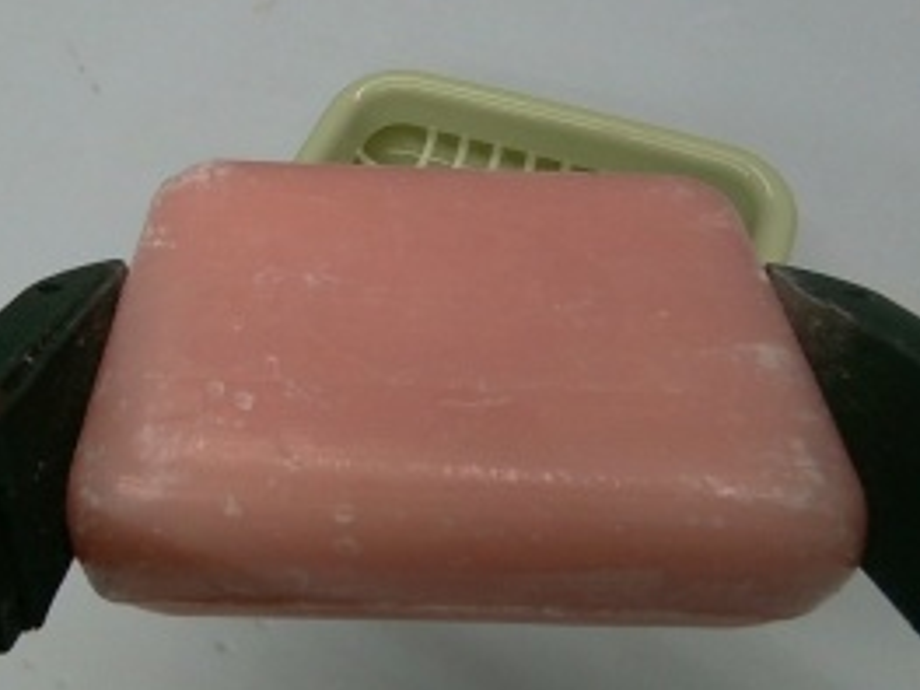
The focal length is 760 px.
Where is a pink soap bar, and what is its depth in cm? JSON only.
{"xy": [456, 408], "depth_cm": 7.2}
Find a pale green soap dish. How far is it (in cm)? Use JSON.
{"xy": [418, 120], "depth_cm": 21.7}
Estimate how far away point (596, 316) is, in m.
0.080
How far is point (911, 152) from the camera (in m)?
0.217
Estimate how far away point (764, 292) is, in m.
0.085
